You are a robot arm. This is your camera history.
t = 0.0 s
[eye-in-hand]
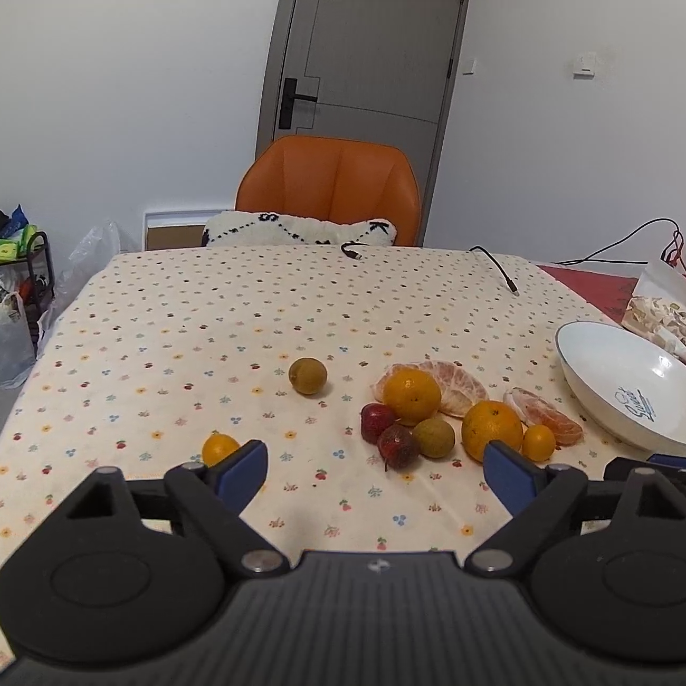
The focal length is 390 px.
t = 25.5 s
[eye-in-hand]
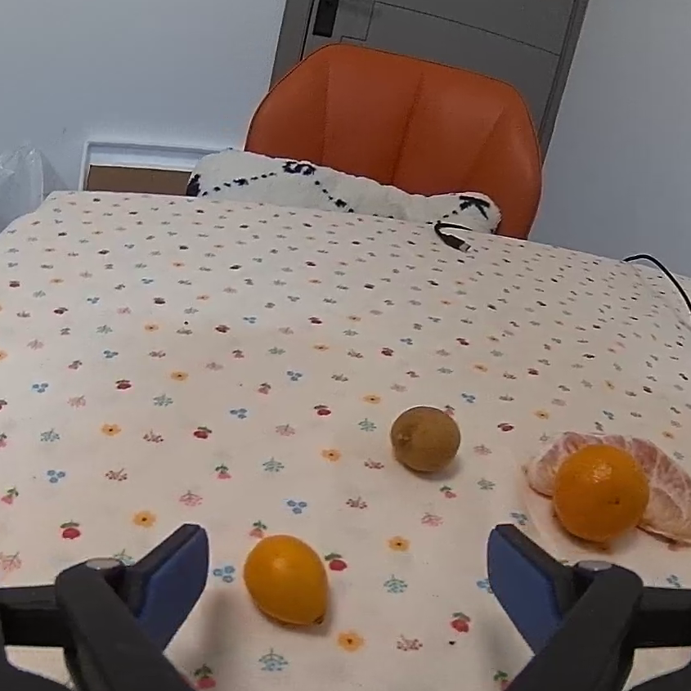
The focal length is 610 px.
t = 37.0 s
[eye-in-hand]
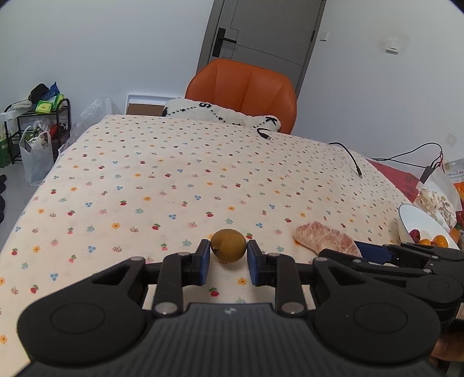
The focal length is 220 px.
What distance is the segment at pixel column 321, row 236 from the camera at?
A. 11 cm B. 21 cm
B
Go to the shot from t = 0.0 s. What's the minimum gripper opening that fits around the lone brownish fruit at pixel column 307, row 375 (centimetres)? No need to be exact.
3 cm.
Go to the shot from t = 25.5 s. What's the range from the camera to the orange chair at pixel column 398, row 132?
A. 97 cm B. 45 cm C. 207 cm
A
